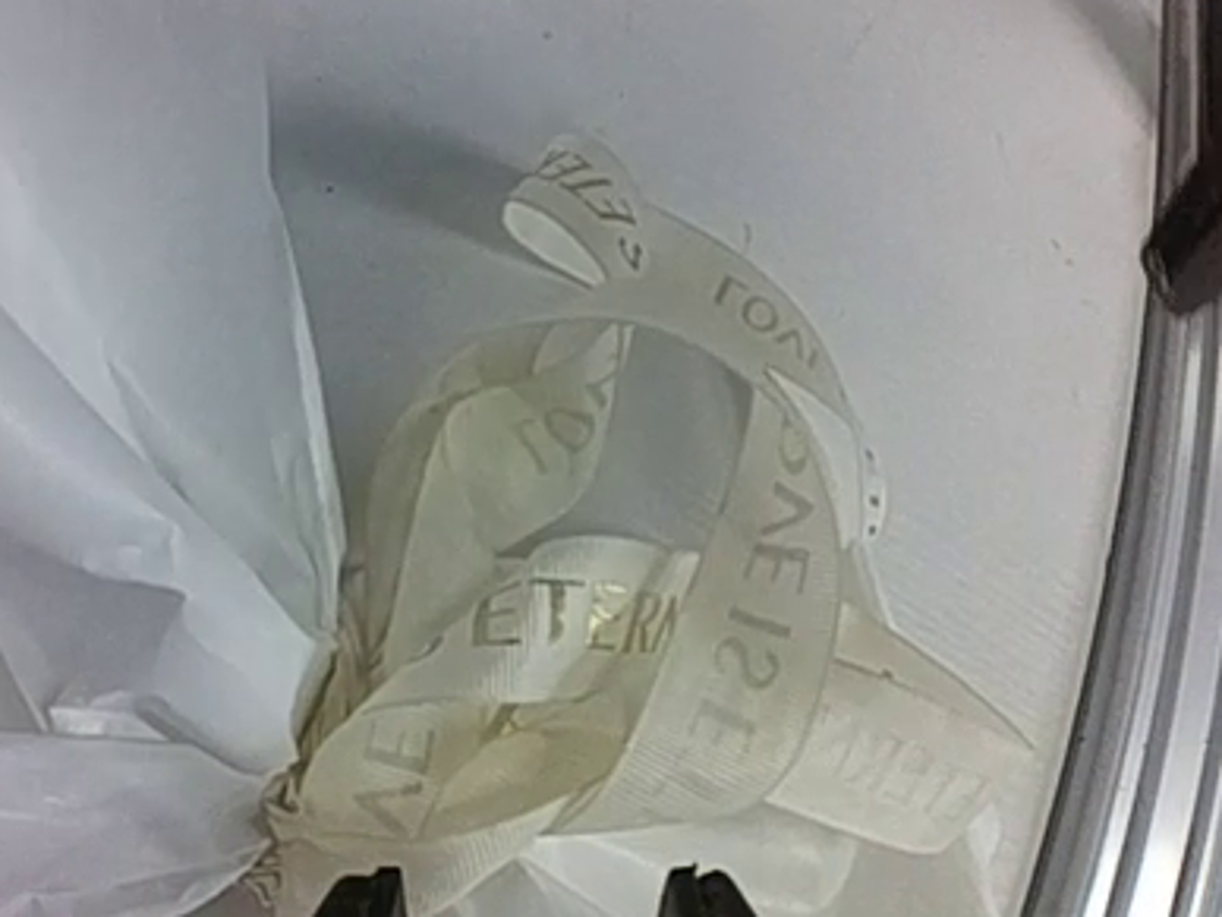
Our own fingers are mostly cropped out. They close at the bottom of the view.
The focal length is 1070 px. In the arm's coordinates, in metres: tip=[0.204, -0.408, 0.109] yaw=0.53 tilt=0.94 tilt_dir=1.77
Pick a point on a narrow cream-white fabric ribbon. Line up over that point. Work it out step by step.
Narrow cream-white fabric ribbon: at (584, 685)
Spot straight below the gripper: (430, 890)
Error right in the picture ≈ 0.018 m
Error up in the picture ≈ 0.027 m
Picture right, in the arm's axes = (cos(yaw), sin(yaw)) = (cos(0.53), sin(0.53)) = (0.863, 0.506)
Picture up, in the arm's axes = (-sin(yaw), cos(yaw)) = (-0.506, 0.863)
Move = error right × picture right + error up × picture up = 0.018 × (0.863, 0.506) + 0.027 × (-0.506, 0.863) = (0.002, 0.032) m
New position = tip + move = (0.204, -0.408) + (0.002, 0.032) = (0.206, -0.376) m
Distance to move = √(0.002² + 0.032²) = 0.032 m
Lined up before moving (within 0.02 m)? 0.032 ≥ 0.02, so no
